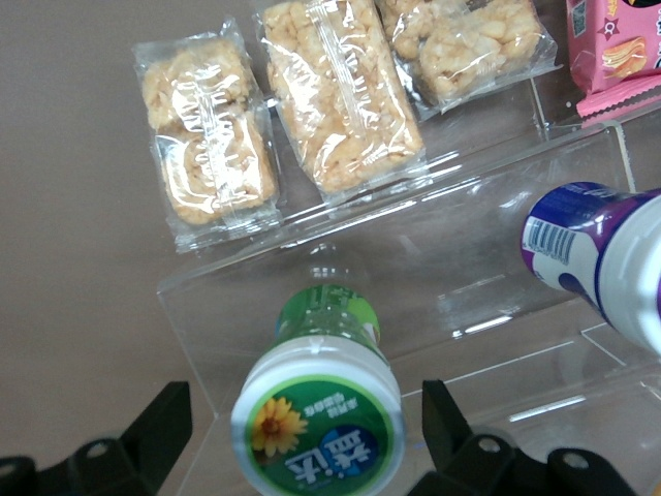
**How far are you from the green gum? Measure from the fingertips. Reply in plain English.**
Looks like 0.037m.

